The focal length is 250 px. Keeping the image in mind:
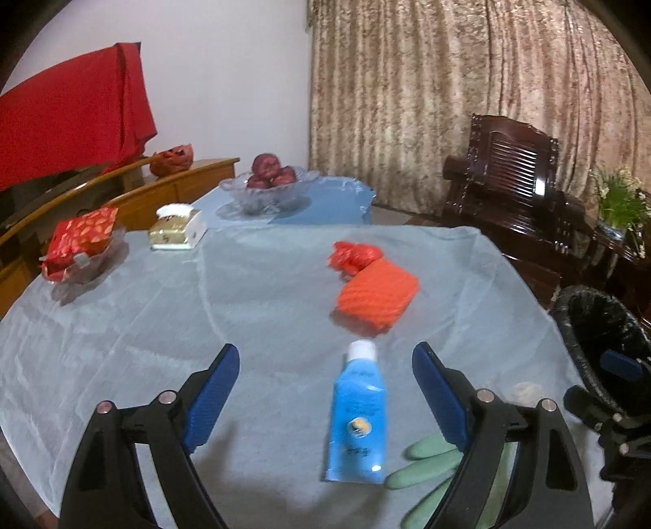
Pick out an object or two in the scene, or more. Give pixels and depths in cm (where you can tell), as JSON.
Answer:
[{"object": "blue squeeze bottle", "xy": [358, 419], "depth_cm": 17.7}, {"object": "green rubber glove", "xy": [431, 460], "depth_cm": 14.3}, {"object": "small gold box", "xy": [175, 230], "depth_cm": 43.4}, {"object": "glass fruit bowl", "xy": [269, 191]}, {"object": "red packet", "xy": [81, 240]}, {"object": "black-lined trash bin", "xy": [598, 342]}]

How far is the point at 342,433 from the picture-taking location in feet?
0.55

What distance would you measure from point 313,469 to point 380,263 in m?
0.25

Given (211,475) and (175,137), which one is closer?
(211,475)

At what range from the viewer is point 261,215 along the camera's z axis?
1.967 feet

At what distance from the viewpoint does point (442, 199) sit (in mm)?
1877

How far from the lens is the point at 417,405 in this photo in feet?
0.64

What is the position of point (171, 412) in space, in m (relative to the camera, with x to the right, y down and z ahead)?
(-0.049, 0.043, 0.060)

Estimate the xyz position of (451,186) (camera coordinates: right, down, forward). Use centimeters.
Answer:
(69.1, -49.3, 118.1)

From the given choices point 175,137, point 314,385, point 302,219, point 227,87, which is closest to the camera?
point 314,385

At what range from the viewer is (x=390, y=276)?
0.962ft

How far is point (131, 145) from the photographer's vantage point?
2.392 ft

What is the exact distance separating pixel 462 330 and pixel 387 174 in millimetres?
2062

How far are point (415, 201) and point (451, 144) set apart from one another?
622 mm

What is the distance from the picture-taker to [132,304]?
308mm

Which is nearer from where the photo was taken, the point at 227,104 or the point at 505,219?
the point at 505,219

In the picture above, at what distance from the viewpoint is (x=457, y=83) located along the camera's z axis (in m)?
1.27

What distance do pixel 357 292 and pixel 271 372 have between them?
12.3cm
